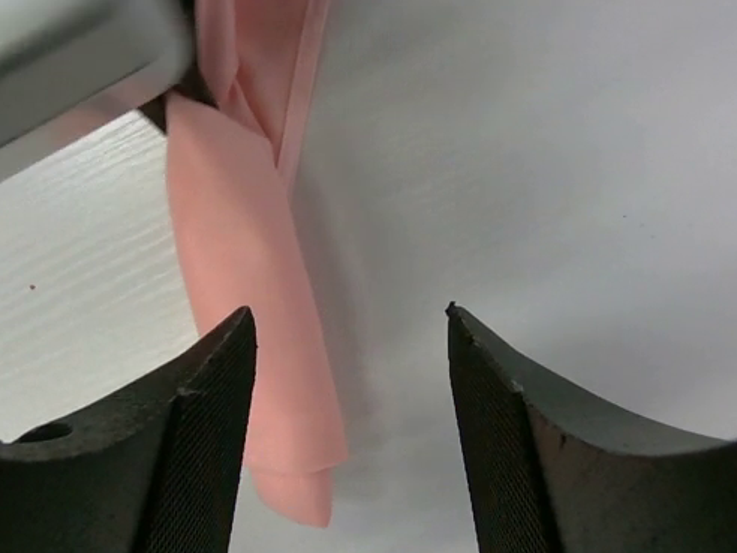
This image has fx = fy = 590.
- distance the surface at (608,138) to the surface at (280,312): 142 mm
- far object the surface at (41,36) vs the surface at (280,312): The surface at (280,312)
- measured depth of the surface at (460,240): 230 mm
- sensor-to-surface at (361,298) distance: 231 mm
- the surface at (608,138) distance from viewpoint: 226 mm
